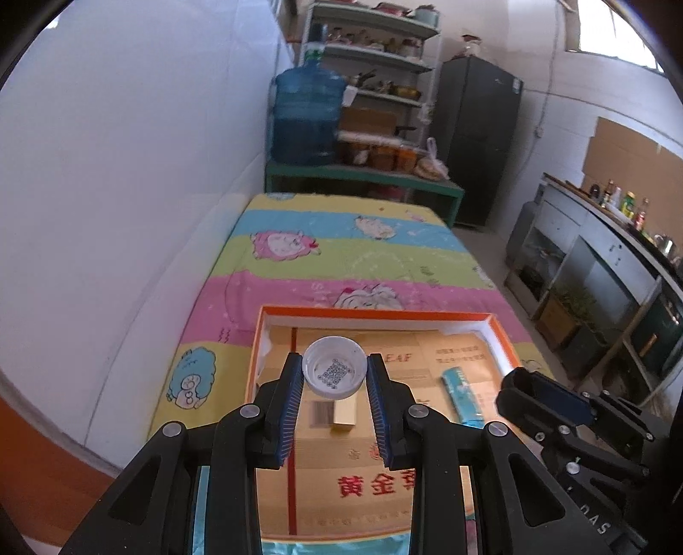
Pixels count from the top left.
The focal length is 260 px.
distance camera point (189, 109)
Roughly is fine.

22 centimetres

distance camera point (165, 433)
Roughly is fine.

6 centimetres

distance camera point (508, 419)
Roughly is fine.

12 centimetres

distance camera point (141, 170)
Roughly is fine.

16 centimetres

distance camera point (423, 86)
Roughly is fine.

154 centimetres

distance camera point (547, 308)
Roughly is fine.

106 centimetres

